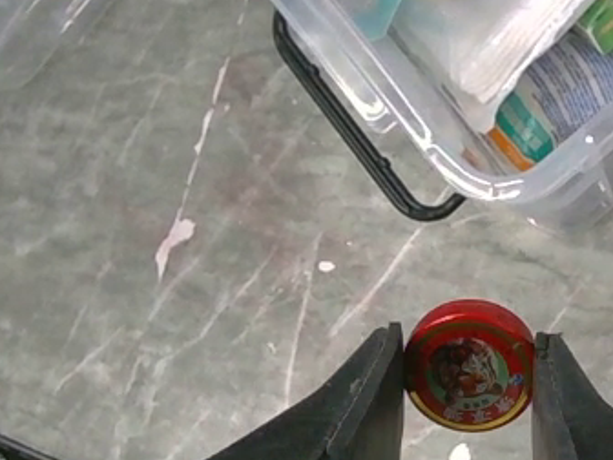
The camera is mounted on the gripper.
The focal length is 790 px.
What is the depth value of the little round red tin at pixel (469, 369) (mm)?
147
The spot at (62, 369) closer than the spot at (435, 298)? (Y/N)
N.
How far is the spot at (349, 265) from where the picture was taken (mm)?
375
